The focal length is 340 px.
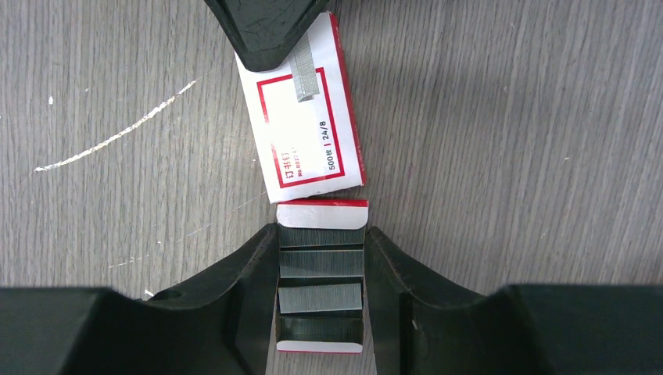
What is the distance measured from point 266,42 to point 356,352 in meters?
0.13

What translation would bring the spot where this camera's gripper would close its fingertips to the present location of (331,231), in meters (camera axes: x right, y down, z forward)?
(0.005, -0.001, -0.009)

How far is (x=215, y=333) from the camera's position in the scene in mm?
60

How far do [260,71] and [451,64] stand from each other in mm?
79

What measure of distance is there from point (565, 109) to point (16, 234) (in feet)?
0.82

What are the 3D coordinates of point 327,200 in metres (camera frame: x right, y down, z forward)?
(0.000, 0.004, 0.140)

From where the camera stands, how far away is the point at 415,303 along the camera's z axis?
0.205 feet

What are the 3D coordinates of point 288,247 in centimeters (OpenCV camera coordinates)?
(-1.6, 2.3, 14.1)

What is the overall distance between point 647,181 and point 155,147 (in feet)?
0.72

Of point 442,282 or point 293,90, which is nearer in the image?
point 442,282

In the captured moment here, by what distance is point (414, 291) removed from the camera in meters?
0.07

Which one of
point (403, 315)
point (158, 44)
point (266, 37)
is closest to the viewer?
point (403, 315)

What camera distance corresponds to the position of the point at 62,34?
0.14 metres

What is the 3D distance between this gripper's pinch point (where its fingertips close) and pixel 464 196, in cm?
6.6

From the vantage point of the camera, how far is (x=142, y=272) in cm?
15.4

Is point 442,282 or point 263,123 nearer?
point 442,282

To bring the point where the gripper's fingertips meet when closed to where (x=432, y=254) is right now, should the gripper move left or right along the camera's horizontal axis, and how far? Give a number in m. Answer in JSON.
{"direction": "right", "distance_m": 0.051}

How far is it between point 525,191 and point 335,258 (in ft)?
0.30

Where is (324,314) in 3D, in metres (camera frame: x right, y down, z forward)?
(-0.001, 0.054, 0.148)

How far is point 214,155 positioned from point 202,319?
104mm

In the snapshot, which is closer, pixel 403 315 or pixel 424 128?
pixel 403 315

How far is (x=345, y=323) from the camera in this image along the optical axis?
147 millimetres

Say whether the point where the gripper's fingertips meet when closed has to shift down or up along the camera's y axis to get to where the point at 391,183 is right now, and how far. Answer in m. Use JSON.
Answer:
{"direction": "up", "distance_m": 0.021}

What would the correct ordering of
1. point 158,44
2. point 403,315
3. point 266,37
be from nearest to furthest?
point 403,315 → point 266,37 → point 158,44

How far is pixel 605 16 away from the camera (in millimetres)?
140

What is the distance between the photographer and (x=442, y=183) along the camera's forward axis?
0.492 feet

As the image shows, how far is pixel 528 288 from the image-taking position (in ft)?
0.11
